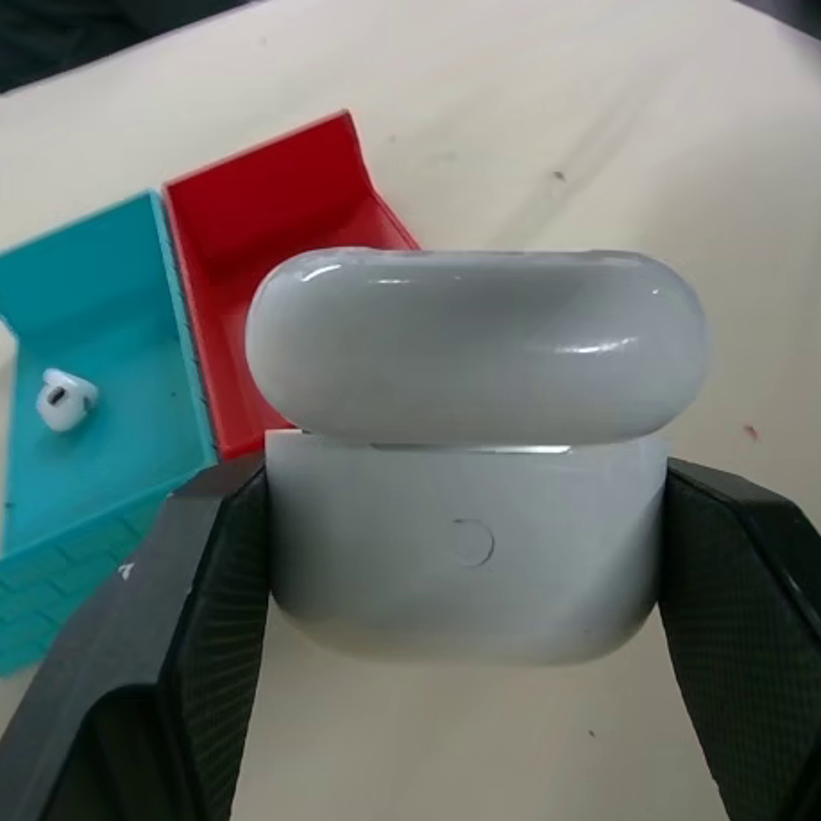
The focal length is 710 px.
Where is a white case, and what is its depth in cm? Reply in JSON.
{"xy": [467, 457], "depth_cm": 8.4}
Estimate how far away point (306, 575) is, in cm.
8.7
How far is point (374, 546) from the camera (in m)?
0.09
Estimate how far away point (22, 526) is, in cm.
26.0
